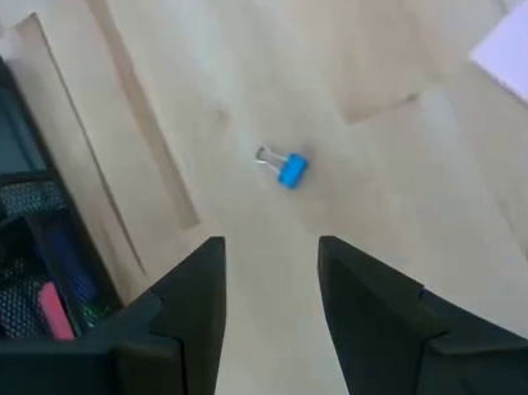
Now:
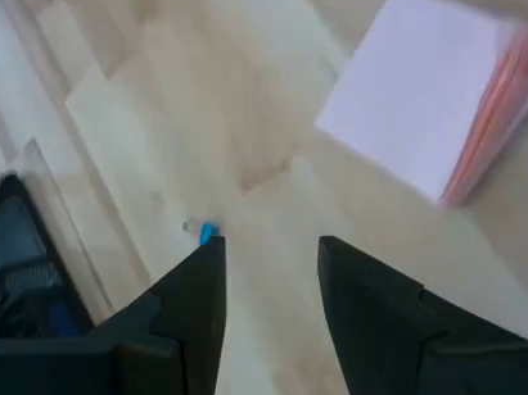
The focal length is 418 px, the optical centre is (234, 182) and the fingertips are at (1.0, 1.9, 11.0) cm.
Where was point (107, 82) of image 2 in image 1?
out of view
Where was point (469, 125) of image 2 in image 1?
out of view
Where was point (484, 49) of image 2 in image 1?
out of view
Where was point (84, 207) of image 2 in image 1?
[104, 113]
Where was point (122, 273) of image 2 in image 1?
[153, 200]
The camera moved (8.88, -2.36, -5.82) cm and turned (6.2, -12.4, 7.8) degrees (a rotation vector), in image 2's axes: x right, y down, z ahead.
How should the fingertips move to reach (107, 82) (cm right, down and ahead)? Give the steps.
Match in image 1: out of view, so can't triangulate
Depth ≈ 29.5 cm
Right of the camera = (x − centre x) × depth ÷ focal length = (107 − 234) × 29.5 ÷ 418 = -9.0 cm
Down from the camera = (y − centre y) × depth ÷ focal length = (82 − 182) × 29.5 ÷ 418 = -7.1 cm
From the fingertips = (right, down, depth) − fingertips = (-9.0, -7.1, 29.5) − (1.0, 1.9, 11.0) = (-10.0, -9.0, 18.5) cm
If I closed now, would that point be between the fingertips? no
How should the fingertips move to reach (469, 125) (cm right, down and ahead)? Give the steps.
Match in image 1: out of view, so can't triangulate
Depth ≈ 17.3 cm
Right of the camera = (x − centre x) × depth ÷ focal length = (469 − 234) × 17.3 ÷ 418 = 9.7 cm
Down from the camera = (y − centre y) × depth ÷ focal length = (125 − 182) × 17.3 ÷ 418 = -2.4 cm
From the fingertips = (right, down, depth) − fingertips = (9.7, -2.4, 17.3) − (1.0, 1.9, 11.0) = (8.7, -4.3, 6.3) cm
If I closed now, would that point be between the fingertips? no
